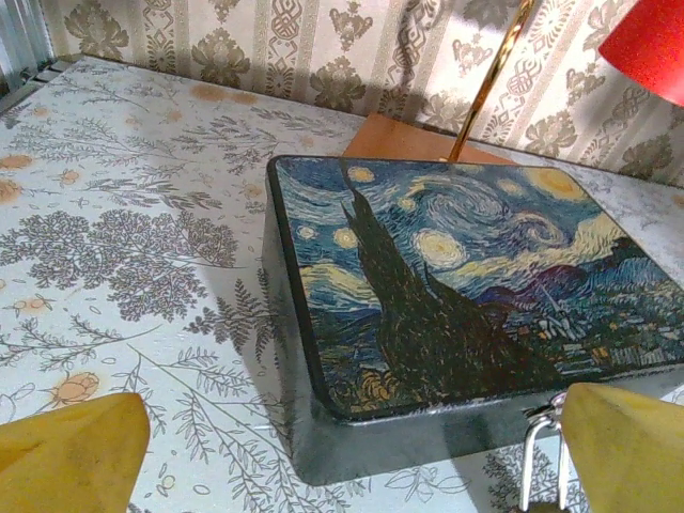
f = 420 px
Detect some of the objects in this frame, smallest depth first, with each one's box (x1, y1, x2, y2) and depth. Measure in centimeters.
1. metal padlock: [517, 393, 570, 513]; 20.2 cm
2. starry night box: [263, 156, 684, 484]; 20.2 cm
3. red lamp: [598, 0, 684, 107]; 26.9 cm
4. brown wooden board: [343, 113, 514, 165]; 45.0 cm

